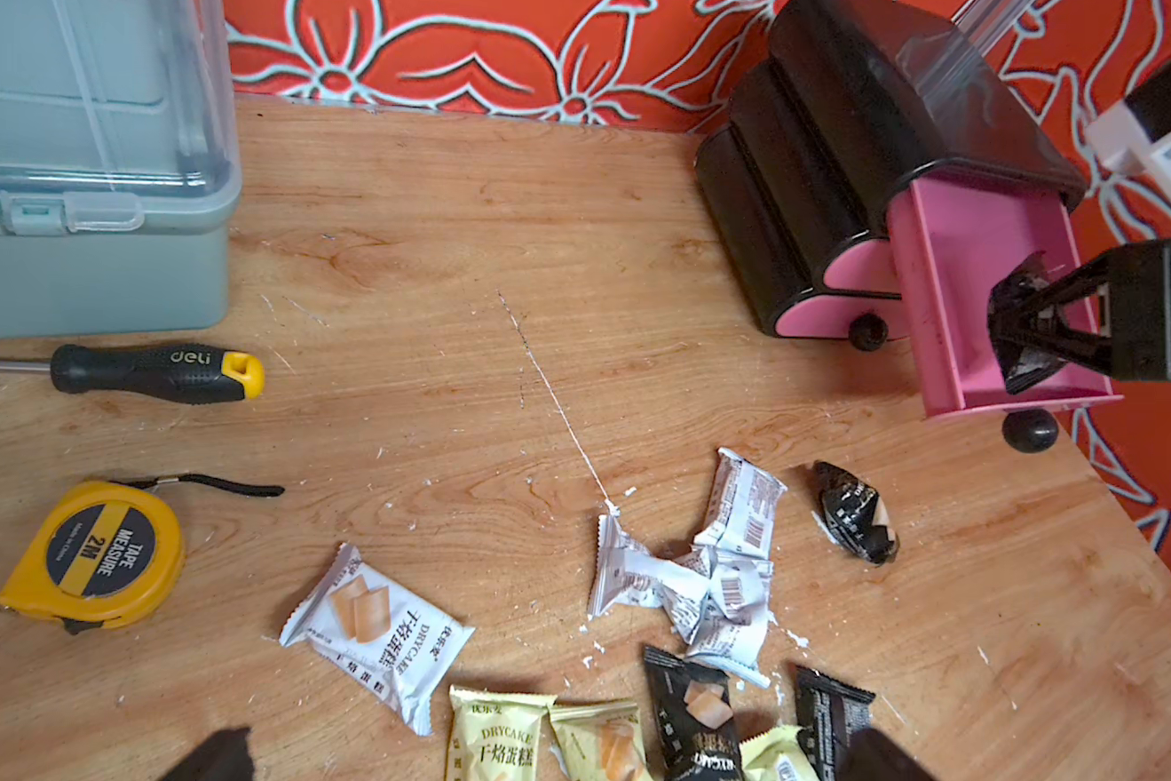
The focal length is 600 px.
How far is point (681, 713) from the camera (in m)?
0.323
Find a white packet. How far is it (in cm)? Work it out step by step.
Location: (391, 640)
Endpoints: (312, 591), (442, 677)
Apparent size = √((442 - 312)² + (677 - 591)²) = 156 px
True size ≈ 7.6 cm
Depth = focal length × true size / apparent size = 600 × 7.6 / 156 = 29.2 cm
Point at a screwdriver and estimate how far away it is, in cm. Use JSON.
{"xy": [189, 373], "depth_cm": 31.9}
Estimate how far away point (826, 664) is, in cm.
38.8
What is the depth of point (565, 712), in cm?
31.2
